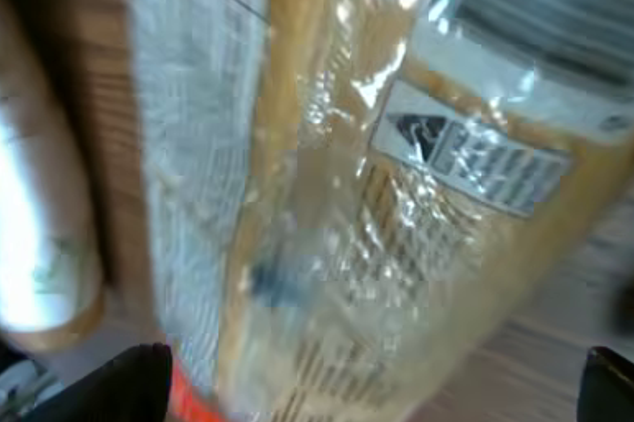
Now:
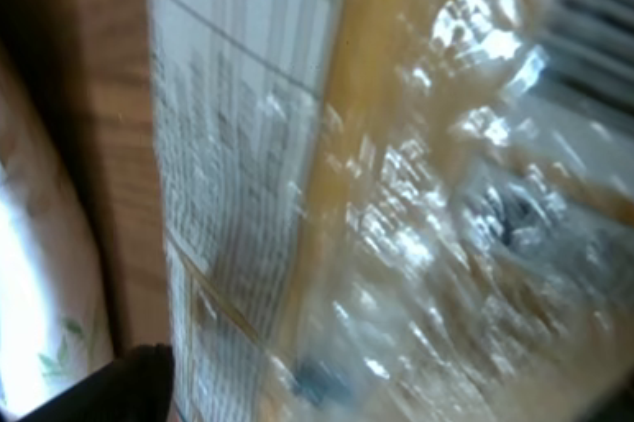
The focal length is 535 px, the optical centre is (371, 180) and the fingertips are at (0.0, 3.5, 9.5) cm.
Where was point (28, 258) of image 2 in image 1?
[21, 176]
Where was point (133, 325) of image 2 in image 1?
[122, 251]
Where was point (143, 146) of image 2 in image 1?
[123, 73]
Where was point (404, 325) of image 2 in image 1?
[343, 233]
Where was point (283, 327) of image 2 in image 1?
[243, 234]
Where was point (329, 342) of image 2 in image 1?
[281, 247]
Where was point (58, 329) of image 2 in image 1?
[49, 247]
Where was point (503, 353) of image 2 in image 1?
[427, 259]
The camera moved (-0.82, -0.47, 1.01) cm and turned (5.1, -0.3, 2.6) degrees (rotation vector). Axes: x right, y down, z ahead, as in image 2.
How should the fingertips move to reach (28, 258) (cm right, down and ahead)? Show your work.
In image 1: (21, 176)
Lens distortion: small, but there's too little parallax to triangulate reliably
Depth: about 16.4 cm
Right of the camera = (x - centre x) * depth / focal length = (28 - 371) * 16.4 / 535 = -10.5 cm
Down from the camera = (y - centre y) * depth / focal length = (258 - 180) * 16.4 / 535 = 2.4 cm
From the fingertips = (right, down, depth) - fingertips = (-10.5, 2.4, 16.4) - (0.0, 3.5, 9.5) = (-10.5, -1.1, 6.9) cm
Between the fingers? no
